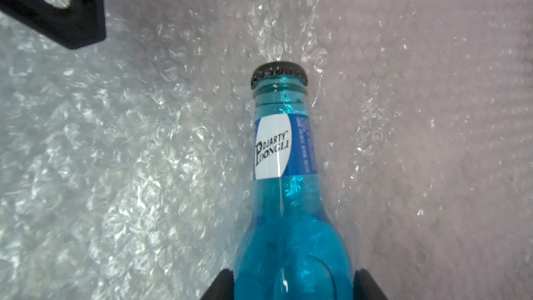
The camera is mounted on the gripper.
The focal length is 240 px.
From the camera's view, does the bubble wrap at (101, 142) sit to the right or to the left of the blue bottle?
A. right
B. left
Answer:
B.
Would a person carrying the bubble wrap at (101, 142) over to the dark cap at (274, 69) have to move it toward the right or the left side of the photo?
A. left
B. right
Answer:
B.
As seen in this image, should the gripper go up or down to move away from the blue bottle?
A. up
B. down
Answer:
B.
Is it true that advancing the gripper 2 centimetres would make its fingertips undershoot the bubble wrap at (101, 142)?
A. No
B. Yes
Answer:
B.
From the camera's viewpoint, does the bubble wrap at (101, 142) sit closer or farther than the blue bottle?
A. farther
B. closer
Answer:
A.
